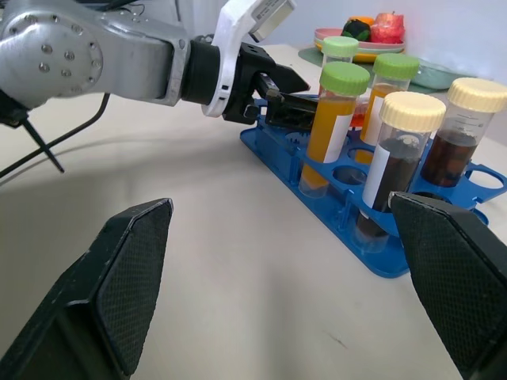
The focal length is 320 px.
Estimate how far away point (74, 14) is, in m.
0.19
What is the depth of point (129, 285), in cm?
6.9
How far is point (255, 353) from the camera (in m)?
0.17
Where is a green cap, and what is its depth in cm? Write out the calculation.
Location: (344, 78)
Endpoints: (322, 71), (367, 86)
Span in pixels = √((367 − 322)² + (86 − 71)²) = 47 px
Real span ≈ 3.4 cm
Distance from the camera = focal length × real span / span in pixels = 320 × 3.4 / 47 = 23.1 cm
